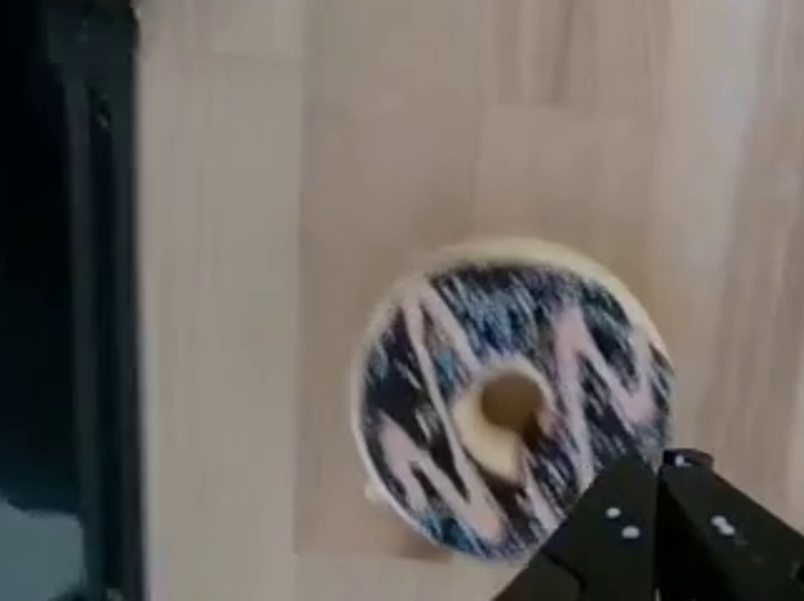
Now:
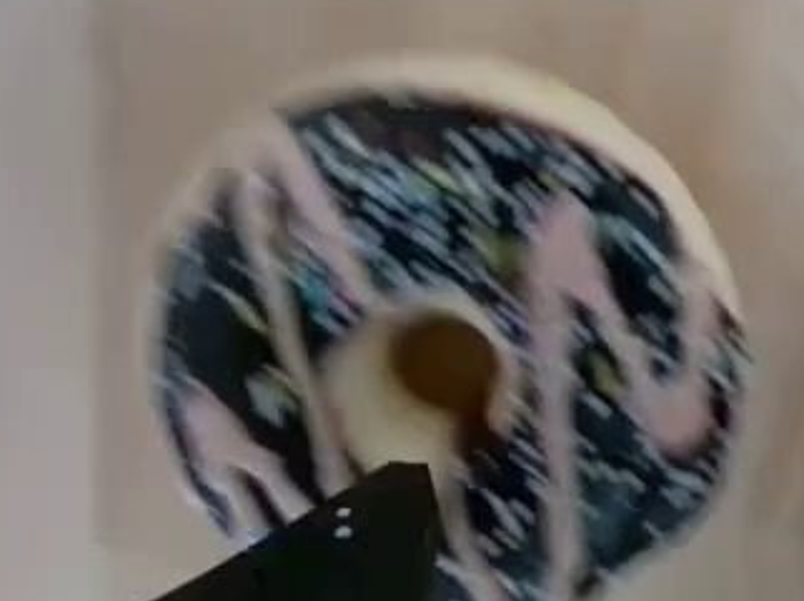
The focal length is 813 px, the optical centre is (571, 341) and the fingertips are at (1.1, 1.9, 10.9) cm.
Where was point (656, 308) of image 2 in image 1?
[620, 353]
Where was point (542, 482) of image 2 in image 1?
[571, 449]
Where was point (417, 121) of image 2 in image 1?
[494, 273]
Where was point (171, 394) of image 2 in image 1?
[372, 426]
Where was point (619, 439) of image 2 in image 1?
[610, 422]
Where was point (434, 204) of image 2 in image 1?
[505, 312]
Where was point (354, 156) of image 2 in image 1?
[463, 294]
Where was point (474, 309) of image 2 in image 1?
[528, 364]
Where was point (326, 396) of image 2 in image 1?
[453, 419]
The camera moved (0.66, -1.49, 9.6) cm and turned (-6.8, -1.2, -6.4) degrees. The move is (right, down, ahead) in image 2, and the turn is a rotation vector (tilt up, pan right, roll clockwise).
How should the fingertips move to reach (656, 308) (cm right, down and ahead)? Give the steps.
Same point in image 1: (620, 353)
Lens distortion: small
With the camera's turn undone = (620, 353) rotated by (6.8, 1.2, 6.4) degrees = (641, 263)
Parallax in y = 263 - 308 = -45 px
Pixels from centre = 263 - 341 = -78 px
Depth = (focal length · move down - pixels from centre · move ahead) / parallax = (813 · (-1.49) - (-78) · 9.6) / (-45) = (-1211.37 - (-748.8)) / (-45) = -462.57 / (-45) = 10.3 cm
Right of the camera = (x - centre x) · depth / focal length = (656 - 571) · 10.3 / 813 = 1.1 cm
Down from the camera = (y - centre y) · depth / focal length = (308 - 341) · 10.3 / 813 = -0.4 cm
From the fingertips = (right, down, depth) - fingertips = (1.1, -0.4, 10.3) - (1.1, 1.9, 10.9) = (0.0, -2.3, -0.6) cm
Between the fingers? no
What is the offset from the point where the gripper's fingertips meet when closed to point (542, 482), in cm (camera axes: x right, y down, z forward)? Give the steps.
Same point in image 1: (571, 449)
Lens distortion: small
With the camera's turn undone = (571, 449) rotated by (6.8, 1.2, 6.4) degrees = (581, 352)
Parallax in y = 352 - 482 = -130 px
Pixels from centre = 352 - 341 = 11 px
Depth = (focal length · move down - pixels from centre · move ahead) / parallax = (813 · (-1.49) - 11 · 9.6) / (-130) = (-1211.37 - 105.6) / (-130) = -1316.97 / (-130) = 10.1 cm
Right of the camera = (x - centre x) · depth / focal length = (542 - 571) · 10.1 / 813 = -0.4 cm
Down from the camera = (y - centre y) · depth / focal length = (482 - 341) · 10.1 / 813 = 1.8 cm
From the fingertips = (right, down, depth) - fingertips = (-0.4, 1.8, 10.1) - (1.1, 1.9, 10.9) = (-1.5, -0.1, -0.8) cm
Between the fingers? yes
